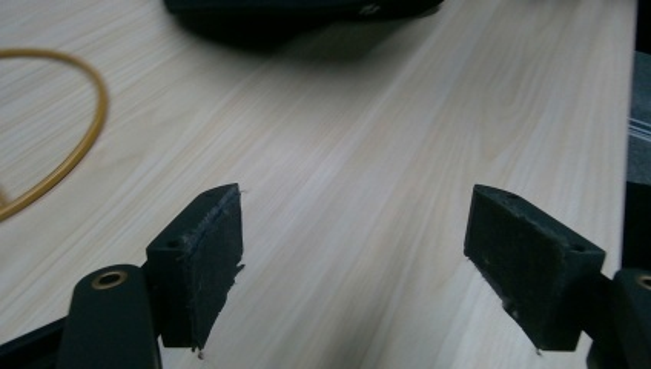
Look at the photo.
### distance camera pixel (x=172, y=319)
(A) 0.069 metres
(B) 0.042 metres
A

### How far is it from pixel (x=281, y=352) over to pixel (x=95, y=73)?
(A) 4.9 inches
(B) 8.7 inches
B

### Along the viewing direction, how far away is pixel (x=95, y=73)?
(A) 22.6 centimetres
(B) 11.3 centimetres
A

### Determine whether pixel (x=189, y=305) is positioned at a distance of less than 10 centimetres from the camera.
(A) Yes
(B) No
A

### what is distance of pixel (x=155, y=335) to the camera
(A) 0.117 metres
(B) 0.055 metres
B

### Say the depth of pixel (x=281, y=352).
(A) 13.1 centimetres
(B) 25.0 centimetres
A

